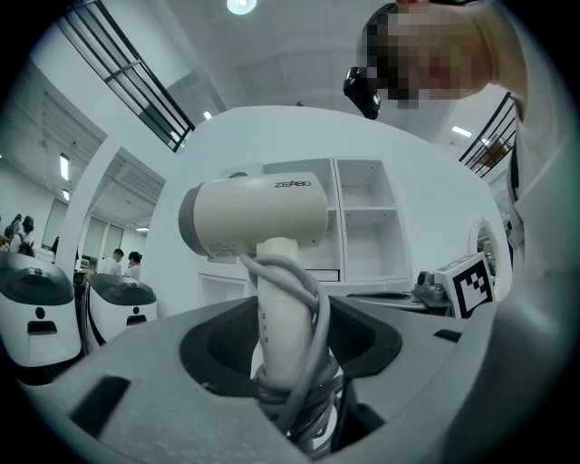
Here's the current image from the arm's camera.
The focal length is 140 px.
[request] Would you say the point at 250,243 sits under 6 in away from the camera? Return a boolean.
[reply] true
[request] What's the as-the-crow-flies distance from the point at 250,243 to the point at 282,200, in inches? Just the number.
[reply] 1.6
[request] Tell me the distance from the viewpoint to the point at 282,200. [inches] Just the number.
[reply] 3.9
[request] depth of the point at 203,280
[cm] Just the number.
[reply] 63.2
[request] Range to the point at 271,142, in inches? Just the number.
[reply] 46.8
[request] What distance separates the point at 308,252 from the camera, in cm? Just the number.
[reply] 79.7
